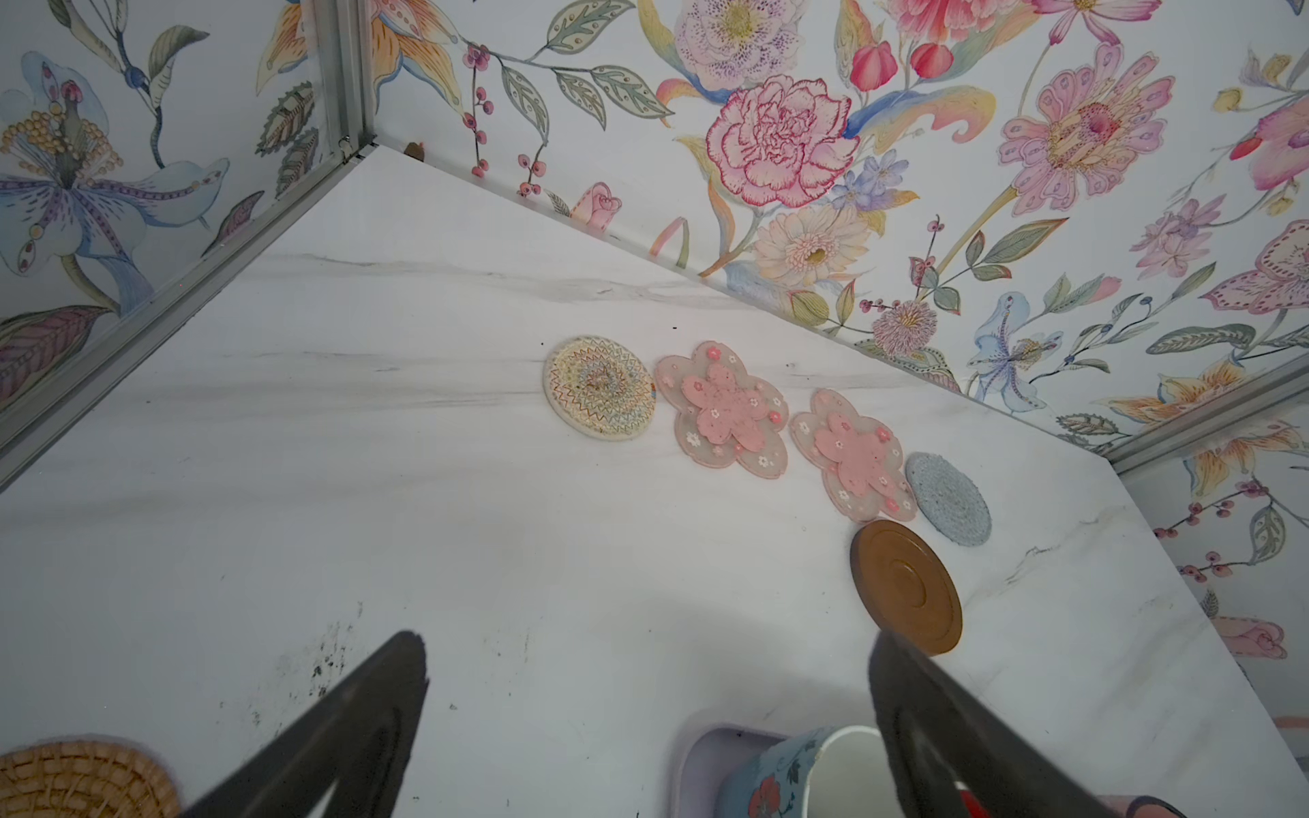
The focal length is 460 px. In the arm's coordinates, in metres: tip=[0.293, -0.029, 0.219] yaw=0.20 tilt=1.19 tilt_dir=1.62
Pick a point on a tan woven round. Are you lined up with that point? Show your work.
Tan woven round: at (120, 776)
Spot straight below the gripper: (501, 757)
Gap right in the image ≈ -0.155 m
Gap up in the image ≈ -0.009 m
Image right, in the arm's axes = (cos(yaw), sin(yaw)) = (cos(0.20), sin(0.20)) = (0.980, 0.199)
Image up, in the arm's axes = (-sin(yaw), cos(yaw)) = (-0.199, 0.980)
Move = gap right × image right + gap up × image up = -0.155 × (0.980, 0.199) + (-0.009) × (-0.199, 0.980) = (-0.150, -0.040) m
Target = tip + move = (0.293, -0.029) + (-0.150, -0.040) = (0.143, -0.069) m
Distance to move = √((-0.150)² + (-0.040)²) = 0.155 m
Lined up (within 0.02 m)? 0.155 ≥ 0.02, so no
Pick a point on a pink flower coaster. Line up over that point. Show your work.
Pink flower coaster: at (733, 410)
Spot straight below the gripper: (501, 757)
Gap right in the image ≈ 0.176 m
Gap up in the image ≈ 0.264 m
Image right, in the arm's axes = (cos(yaw), sin(yaw)) = (cos(0.20), sin(0.20)) = (0.980, 0.199)
Image up, in the arm's axes = (-sin(yaw), cos(yaw)) = (-0.199, 0.980)
Move = gap right × image right + gap up × image up = 0.176 × (0.980, 0.199) + 0.264 × (-0.199, 0.980) = (0.120, 0.294) m
Target = tip + move = (0.293, -0.029) + (0.120, 0.294) = (0.413, 0.265) m
Distance to move = √(0.120² + 0.294²) = 0.318 m
Lined up to begin with (within 0.02 m)? 0.318 ≥ 0.02, so no
